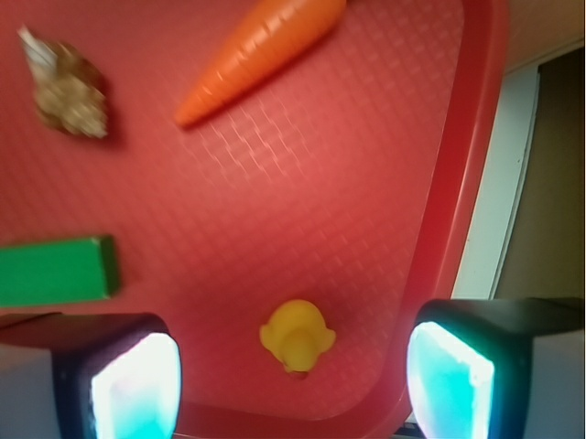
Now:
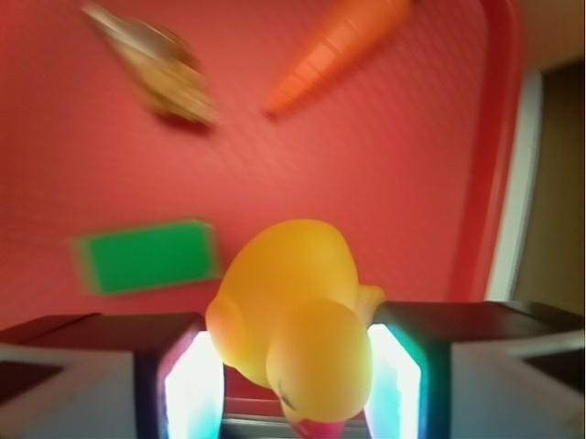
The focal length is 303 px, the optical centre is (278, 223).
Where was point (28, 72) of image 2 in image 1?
out of view
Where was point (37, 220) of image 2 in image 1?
out of view
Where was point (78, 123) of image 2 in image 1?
out of view
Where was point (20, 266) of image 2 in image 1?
out of view
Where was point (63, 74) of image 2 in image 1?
out of view
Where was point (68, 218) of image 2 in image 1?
out of view
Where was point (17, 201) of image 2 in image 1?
out of view
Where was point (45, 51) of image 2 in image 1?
out of view
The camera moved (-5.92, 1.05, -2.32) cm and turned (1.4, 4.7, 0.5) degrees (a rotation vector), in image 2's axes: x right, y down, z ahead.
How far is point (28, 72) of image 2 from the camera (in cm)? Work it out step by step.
In image 1: out of view, so can't triangulate
Depth ≈ 13.9 cm
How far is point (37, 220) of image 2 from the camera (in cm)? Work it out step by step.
In image 1: out of view, so can't triangulate
Depth ≈ 14.7 cm
